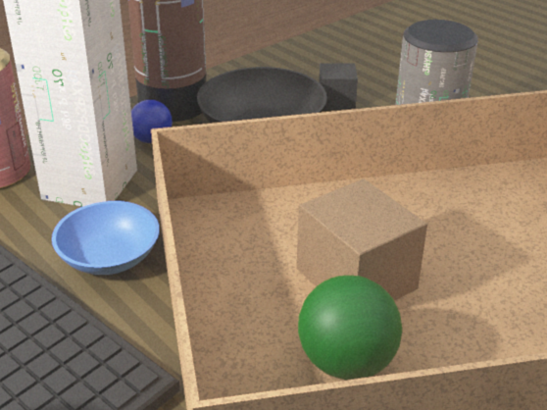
(1) Could you tell me how far apart the ball at pixel 149,119 and the cube at pixel 339,85 really are? Answer in meters. No need to be exact.
Solution: ~0.21 meters
(2) Could you tell me how far apart the box at pixel 361,238 and the surface at 384,281 really are? Answer in meters. No need to be exact.
Solution: ~0.04 meters
(3) Could you tell me how far apart the surface at 133,88 and the surface at 344,132 really are? Answer in meters. No need to be exact.
Solution: ~2.10 meters
(4) Could you tell me how far apart the surface at 51,307 and the surface at 450,133 really are? Answer in meters. No need to be exact.
Solution: ~0.39 meters
(5) Could you tell me how far apart the surface at 146,157 and the surface at 331,220 really are? Answer in meters. No need to be exact.
Solution: ~0.26 meters
(6) whats closer to the camera the ball at pixel 149,119 or the box at pixel 361,238
Solution: the box
(7) depth from camera for the surface at 450,133
Answer in meters. No need to be exact.
Solution: ~0.72 meters
(8) Could you estimate how far the cube at pixel 339,85 is from the camera? Answer in meters. No need to be exact.
Solution: ~0.83 meters
